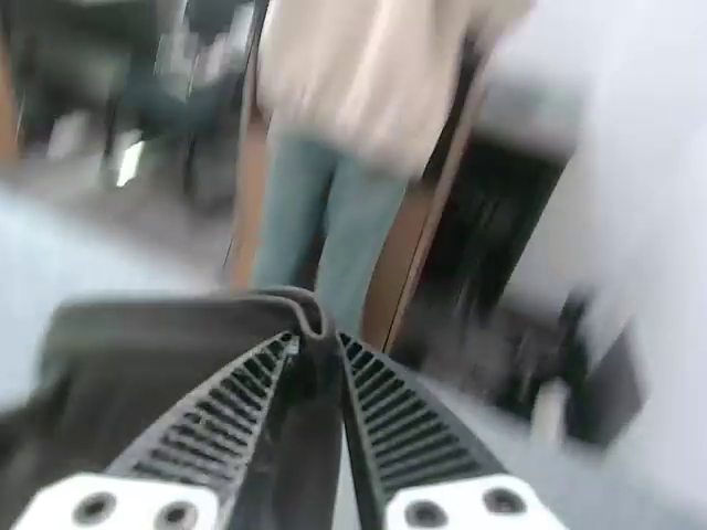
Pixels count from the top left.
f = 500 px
> Say the depth of the spot at pixel (x=646, y=405).
3.5 feet.
> Guess how far the spot at pixel (x=633, y=234) is from the lens.
4.6 feet.
> How much depth separates the spot at pixel (x=671, y=265) from the spot at pixel (x=637, y=134)?
0.8 feet.
> In this picture, how far from the camera is the spot at pixel (x=588, y=431)?
4.1 feet.
> what is distance of the spot at pixel (x=116, y=51) to the camera
6.6 feet.
> Could you estimate how far the spot at pixel (x=34, y=43) is from the camera?
6.6 feet.
